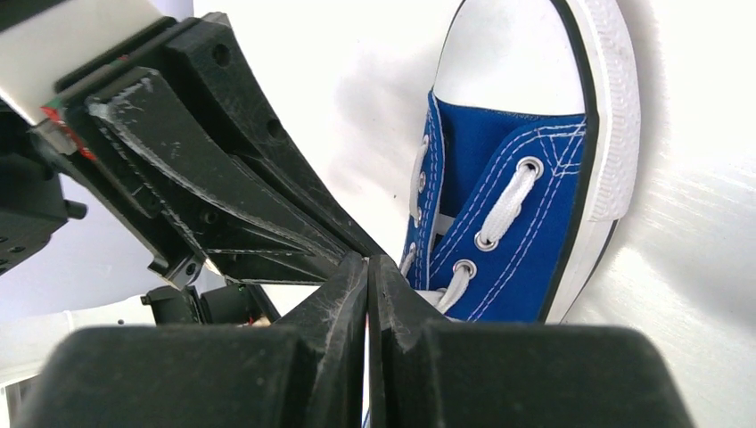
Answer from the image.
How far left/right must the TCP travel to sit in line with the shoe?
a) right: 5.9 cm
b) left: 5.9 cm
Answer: a)
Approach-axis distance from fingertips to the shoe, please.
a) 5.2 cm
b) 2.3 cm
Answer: b)
